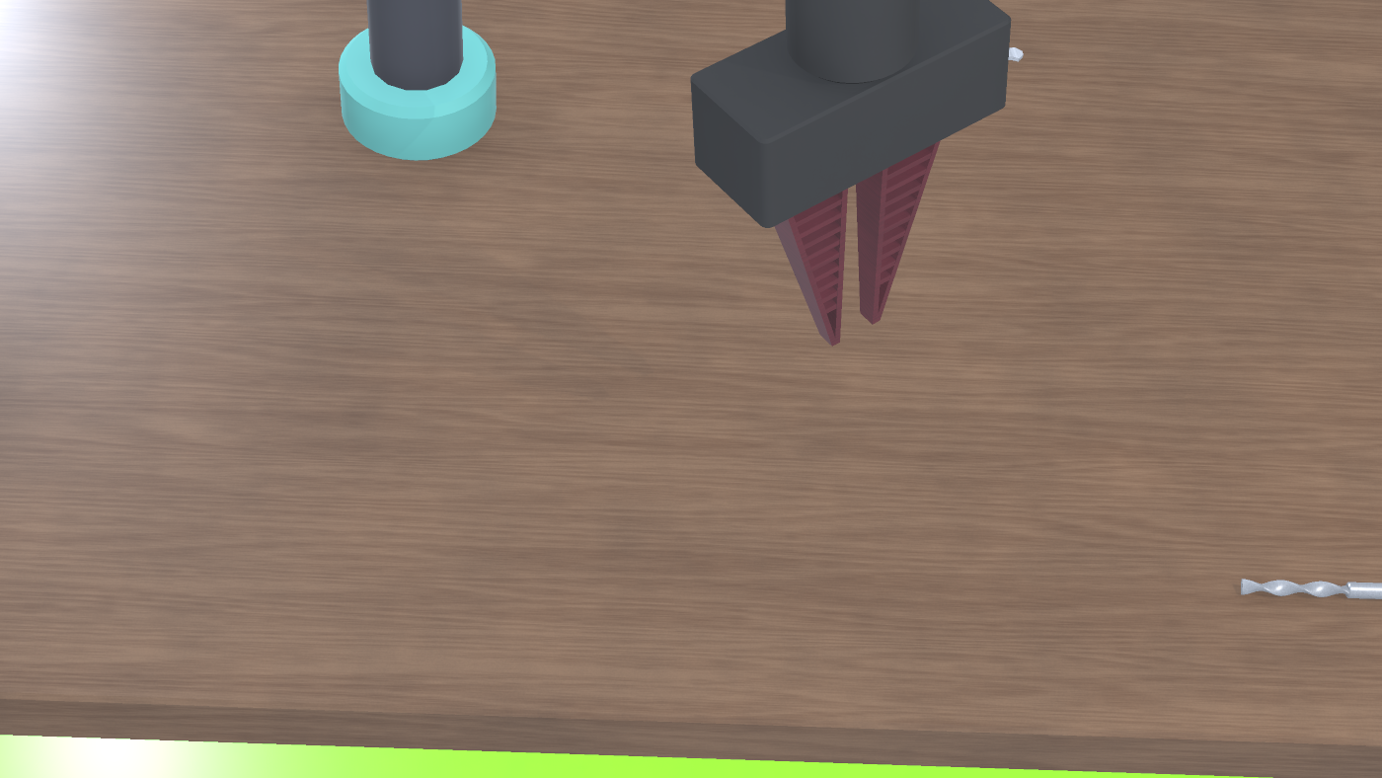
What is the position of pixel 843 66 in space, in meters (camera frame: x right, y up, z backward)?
(0.055, 0.117, -0.897)

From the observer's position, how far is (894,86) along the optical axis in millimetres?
910

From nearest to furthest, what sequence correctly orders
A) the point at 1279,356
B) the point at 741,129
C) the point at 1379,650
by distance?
the point at 741,129
the point at 1379,650
the point at 1279,356

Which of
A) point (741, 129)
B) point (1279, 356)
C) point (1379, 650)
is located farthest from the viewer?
point (1279, 356)

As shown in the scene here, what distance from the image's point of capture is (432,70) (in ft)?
3.917

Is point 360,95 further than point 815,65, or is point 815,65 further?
point 360,95

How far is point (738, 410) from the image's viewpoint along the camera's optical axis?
3.670 feet

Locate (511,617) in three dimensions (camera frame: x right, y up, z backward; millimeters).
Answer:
(-75, -96, -1035)

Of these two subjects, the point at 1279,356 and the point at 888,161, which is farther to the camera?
the point at 1279,356

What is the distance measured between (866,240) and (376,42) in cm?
31.0

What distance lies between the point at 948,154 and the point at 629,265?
18.0 cm

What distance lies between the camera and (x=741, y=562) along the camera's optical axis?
41.75 inches

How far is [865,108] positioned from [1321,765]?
348 millimetres

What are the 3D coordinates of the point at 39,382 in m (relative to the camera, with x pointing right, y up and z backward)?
(-0.293, 0.003, -1.110)

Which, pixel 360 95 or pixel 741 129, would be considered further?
pixel 360 95

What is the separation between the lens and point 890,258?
3.319 ft

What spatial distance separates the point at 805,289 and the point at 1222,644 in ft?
0.775

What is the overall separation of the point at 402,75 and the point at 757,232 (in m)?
0.188

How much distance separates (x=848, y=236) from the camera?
1197mm

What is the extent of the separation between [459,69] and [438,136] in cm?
3.6

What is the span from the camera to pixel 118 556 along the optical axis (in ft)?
3.433

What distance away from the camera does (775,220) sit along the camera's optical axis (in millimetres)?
917

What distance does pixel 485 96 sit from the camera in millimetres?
1210
